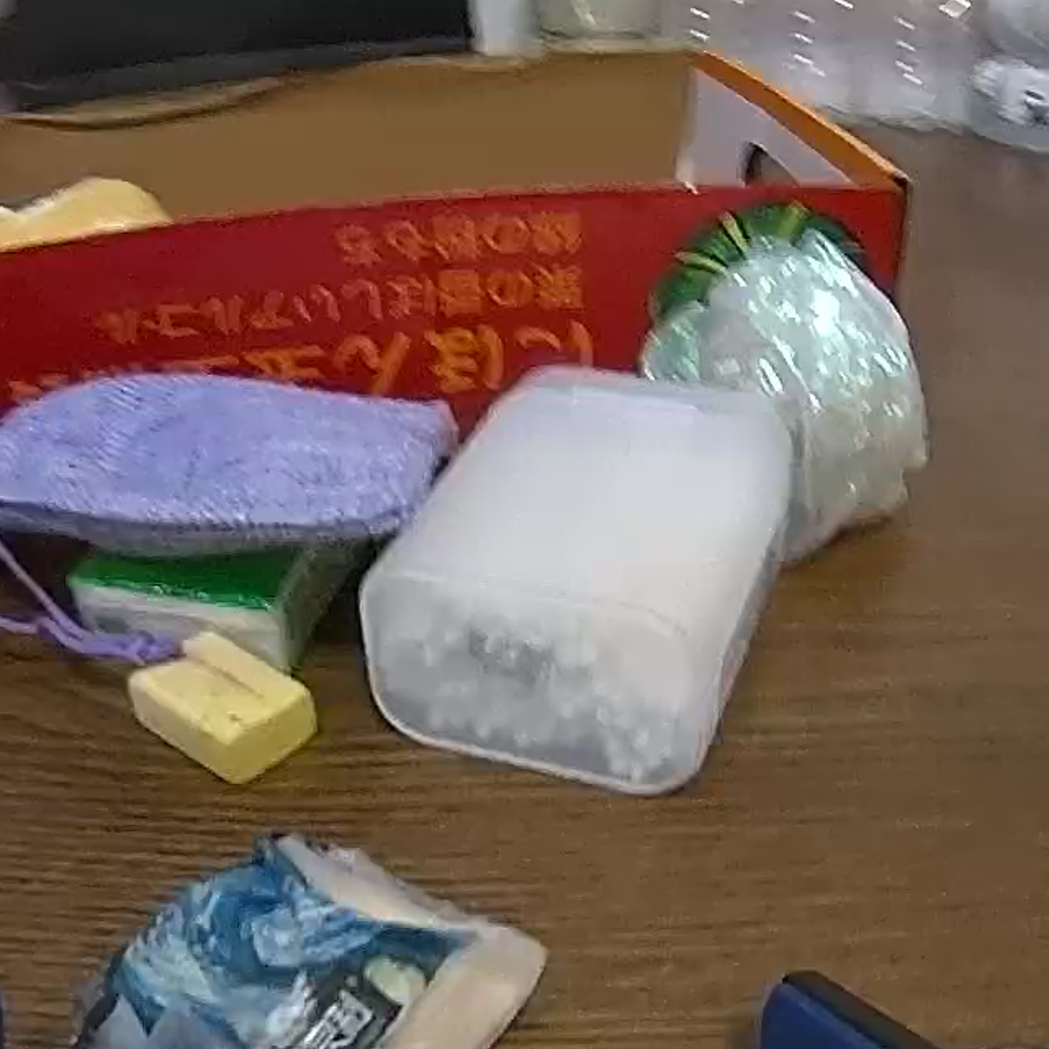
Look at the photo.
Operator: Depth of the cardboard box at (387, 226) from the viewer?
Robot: The depth is 28.4 cm.
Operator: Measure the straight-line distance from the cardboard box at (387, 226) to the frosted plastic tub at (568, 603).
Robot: Around 13.4 cm.
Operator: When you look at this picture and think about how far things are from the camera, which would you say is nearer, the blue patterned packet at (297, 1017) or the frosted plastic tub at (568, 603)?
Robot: Looks like the blue patterned packet.
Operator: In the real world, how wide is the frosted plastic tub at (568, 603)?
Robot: 6.4 cm
